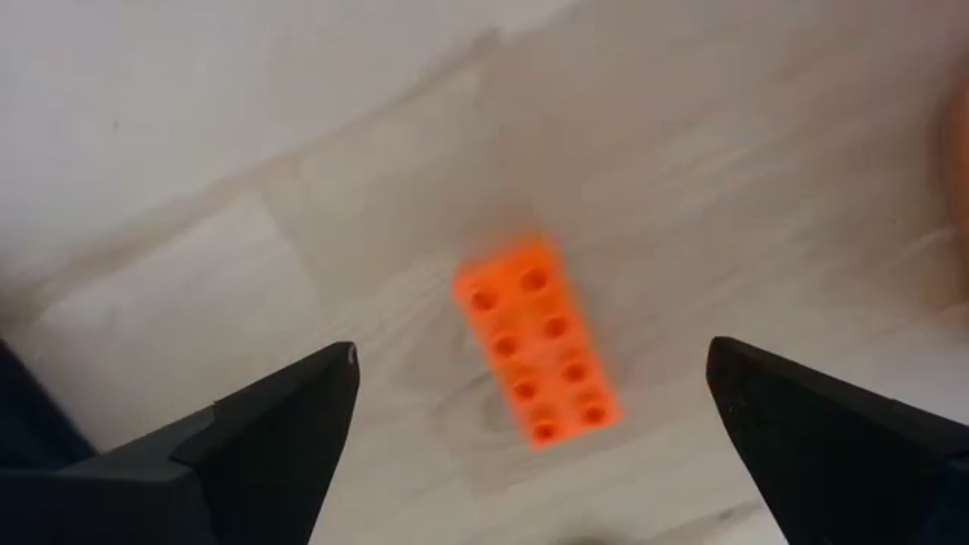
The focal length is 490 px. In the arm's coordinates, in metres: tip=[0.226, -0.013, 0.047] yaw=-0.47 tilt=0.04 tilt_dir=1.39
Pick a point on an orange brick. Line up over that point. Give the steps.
Orange brick: at (538, 348)
Spot straight below the gripper: (524, 302)
Gap right in the picture: about 0.005 m
Gap up in the picture: about -0.016 m
Picture right, in the arm's axes = (cos(yaw), sin(yaw)) = (cos(-0.47), sin(-0.47)) = (0.892, -0.453)
Picture up, in the arm's axes = (-sin(yaw), cos(yaw)) = (0.453, 0.892)
Move = gap right * picture right + gap up * picture up = 0.005 * (0.892, -0.453) + (-0.016) * (0.453, 0.892) = (-0.003, -0.017) m
New position = tip + move = (0.226, -0.013) + (-0.003, -0.017) = (0.223, -0.030) m
Length of the move = sqrt((-0.003)^2 + (-0.017)^2) = 0.017 m
Lined up already (within 0.02 m)? 0.017 < 0.02, so yes
